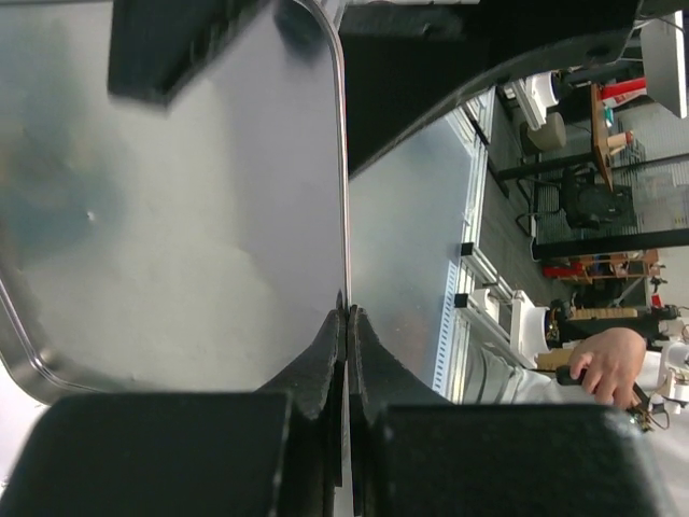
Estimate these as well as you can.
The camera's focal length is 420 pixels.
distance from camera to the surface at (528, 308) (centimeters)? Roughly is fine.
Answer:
106 cm from the camera.
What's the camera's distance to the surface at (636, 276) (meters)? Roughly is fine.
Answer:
Roughly 3.46 m from the viewpoint.
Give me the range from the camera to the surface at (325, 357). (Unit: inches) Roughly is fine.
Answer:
That's 4 in.
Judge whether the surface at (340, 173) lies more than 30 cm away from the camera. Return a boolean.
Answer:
false
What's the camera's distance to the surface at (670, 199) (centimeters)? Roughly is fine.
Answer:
316 cm.
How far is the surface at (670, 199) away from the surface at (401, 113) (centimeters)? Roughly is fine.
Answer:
387 cm
